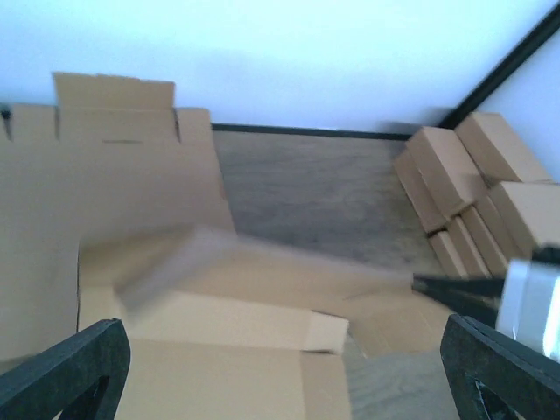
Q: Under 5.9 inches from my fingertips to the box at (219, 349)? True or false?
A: false
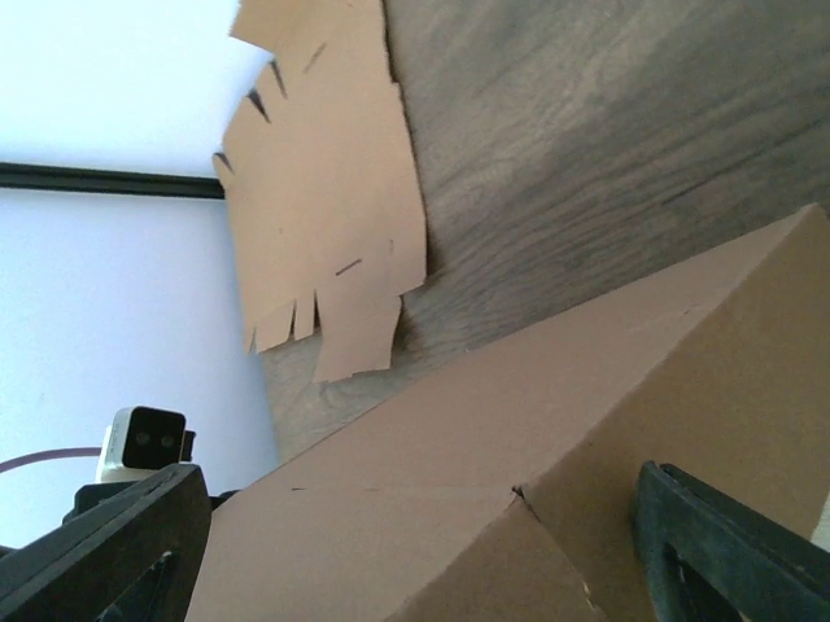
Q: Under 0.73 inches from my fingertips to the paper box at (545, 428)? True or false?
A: false
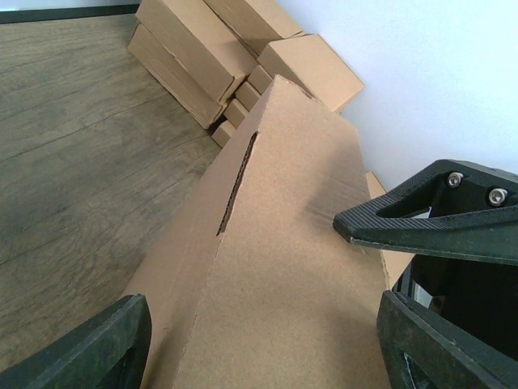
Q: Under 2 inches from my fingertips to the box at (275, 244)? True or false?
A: true
